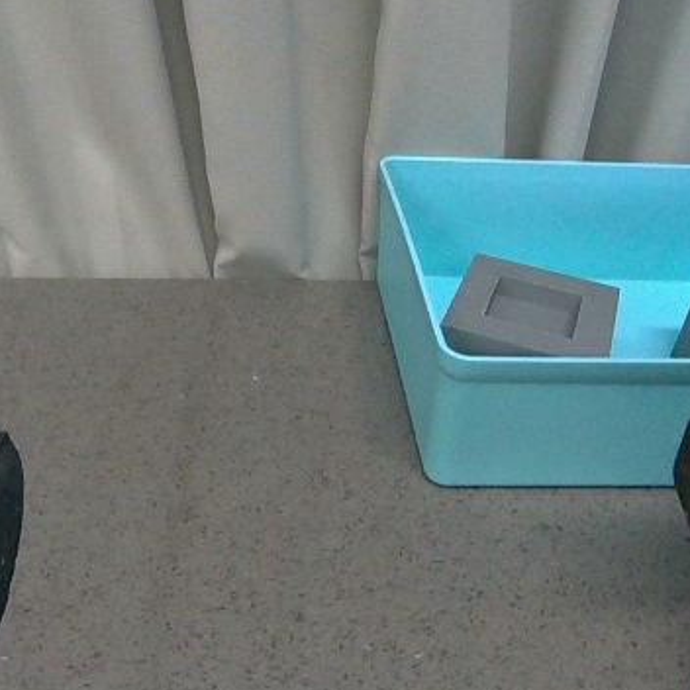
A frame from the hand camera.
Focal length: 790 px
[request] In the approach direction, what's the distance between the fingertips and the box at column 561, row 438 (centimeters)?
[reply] ~24.9 cm
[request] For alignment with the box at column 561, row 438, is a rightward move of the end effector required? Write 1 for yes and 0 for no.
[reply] 1
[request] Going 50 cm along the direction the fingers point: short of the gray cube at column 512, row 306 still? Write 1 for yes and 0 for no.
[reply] 0
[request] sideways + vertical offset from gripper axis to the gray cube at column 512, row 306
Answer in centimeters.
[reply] right by 14.0 cm, down by 17.0 cm
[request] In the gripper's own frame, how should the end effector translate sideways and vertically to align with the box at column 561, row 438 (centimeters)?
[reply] right by 14.9 cm, down by 20.3 cm
